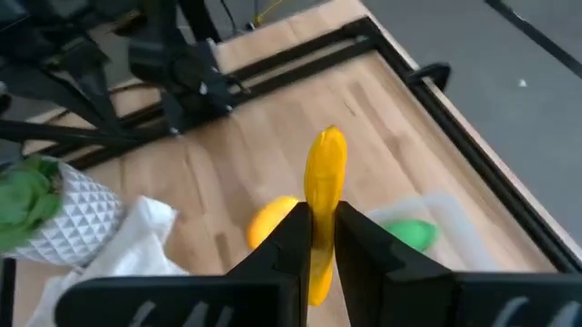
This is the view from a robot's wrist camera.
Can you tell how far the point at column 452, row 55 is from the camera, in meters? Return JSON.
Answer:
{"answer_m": 1.642}
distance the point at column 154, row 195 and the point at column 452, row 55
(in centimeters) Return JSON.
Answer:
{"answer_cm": 172.8}
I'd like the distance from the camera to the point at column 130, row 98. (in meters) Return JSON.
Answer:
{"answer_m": 0.597}
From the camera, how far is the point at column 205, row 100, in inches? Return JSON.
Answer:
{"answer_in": 20.5}
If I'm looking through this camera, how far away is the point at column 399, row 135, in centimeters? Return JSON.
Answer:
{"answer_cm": 48.9}
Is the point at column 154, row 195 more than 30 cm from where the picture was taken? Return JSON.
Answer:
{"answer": true}
